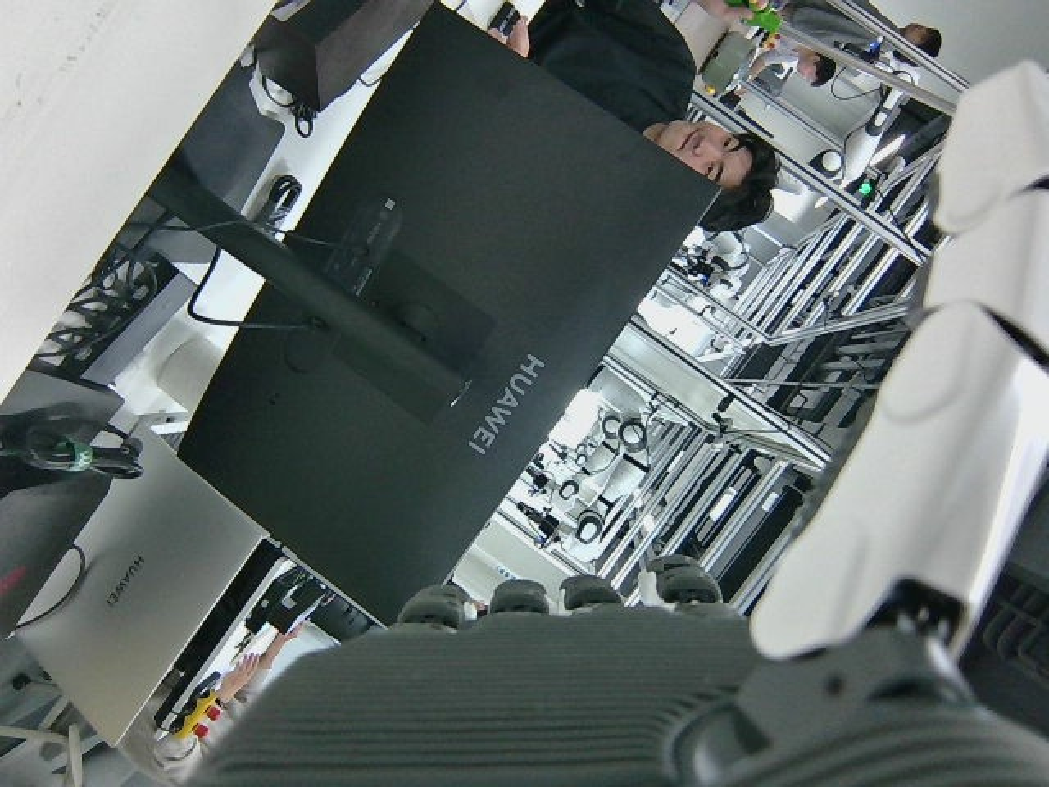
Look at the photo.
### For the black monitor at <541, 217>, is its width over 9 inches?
yes

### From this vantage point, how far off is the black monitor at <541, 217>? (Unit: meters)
0.68 meters

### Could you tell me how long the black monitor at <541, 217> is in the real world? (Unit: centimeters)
52 centimeters

